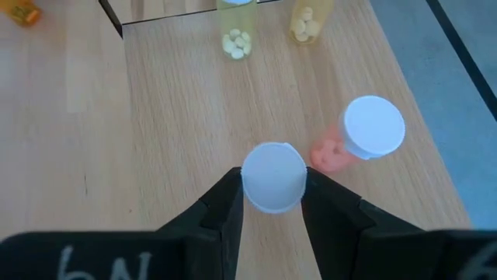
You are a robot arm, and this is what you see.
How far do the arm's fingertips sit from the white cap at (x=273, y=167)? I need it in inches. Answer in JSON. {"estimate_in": 0.6}
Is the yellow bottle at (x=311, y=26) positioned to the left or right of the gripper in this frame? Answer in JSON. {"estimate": "right"}
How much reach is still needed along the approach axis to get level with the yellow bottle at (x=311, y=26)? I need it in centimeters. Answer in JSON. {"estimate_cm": 9.5}
